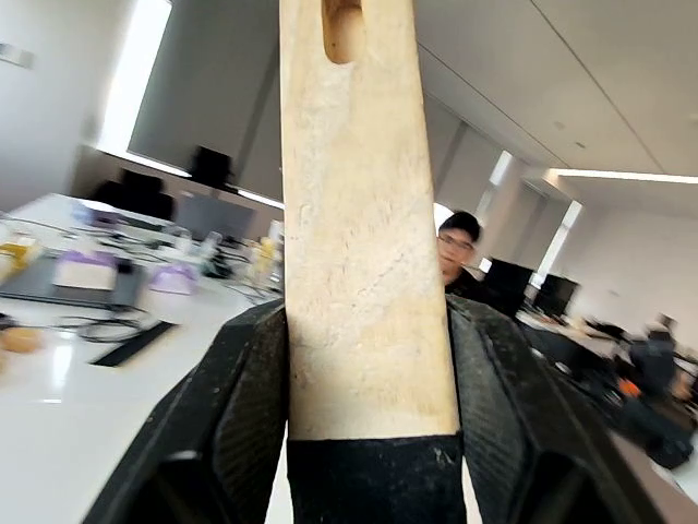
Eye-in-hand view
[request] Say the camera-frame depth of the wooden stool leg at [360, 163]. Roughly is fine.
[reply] 8 centimeters
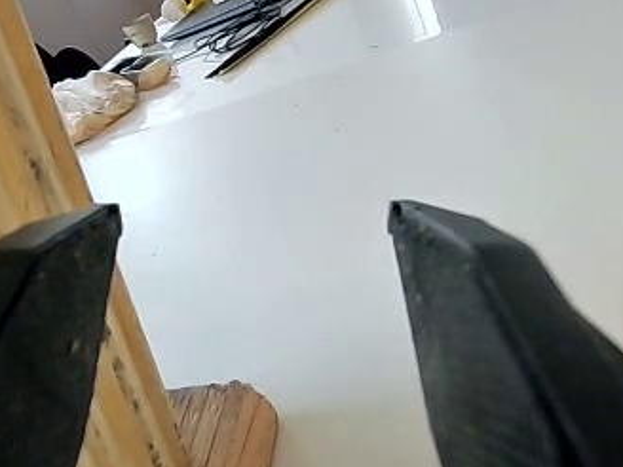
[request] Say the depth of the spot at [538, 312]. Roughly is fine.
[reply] 7 centimeters
